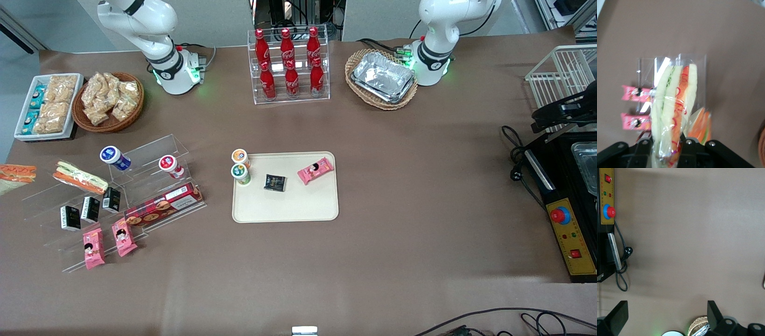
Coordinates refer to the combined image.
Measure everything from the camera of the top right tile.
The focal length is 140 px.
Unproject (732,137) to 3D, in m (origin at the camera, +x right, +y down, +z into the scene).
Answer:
(0.201, 0.210, 0.526)

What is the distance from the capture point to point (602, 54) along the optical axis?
533 millimetres

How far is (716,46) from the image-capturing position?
1.673ft

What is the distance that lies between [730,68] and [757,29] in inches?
6.75

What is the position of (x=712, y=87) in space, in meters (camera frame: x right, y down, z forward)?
(0.118, 0.014, 0.519)

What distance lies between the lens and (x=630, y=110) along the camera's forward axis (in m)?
0.539

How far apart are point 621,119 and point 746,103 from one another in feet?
1.636

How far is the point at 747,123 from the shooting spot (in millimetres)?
521

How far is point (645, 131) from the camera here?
20.75 inches

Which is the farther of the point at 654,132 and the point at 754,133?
the point at 754,133

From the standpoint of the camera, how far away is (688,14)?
50.8cm

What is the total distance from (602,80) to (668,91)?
486 millimetres

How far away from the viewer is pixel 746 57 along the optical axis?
50.7cm

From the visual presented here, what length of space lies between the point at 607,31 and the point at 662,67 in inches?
10.37

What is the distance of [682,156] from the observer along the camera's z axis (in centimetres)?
8.3

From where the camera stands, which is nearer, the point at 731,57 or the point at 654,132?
the point at 654,132

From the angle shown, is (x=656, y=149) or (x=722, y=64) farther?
(x=722, y=64)
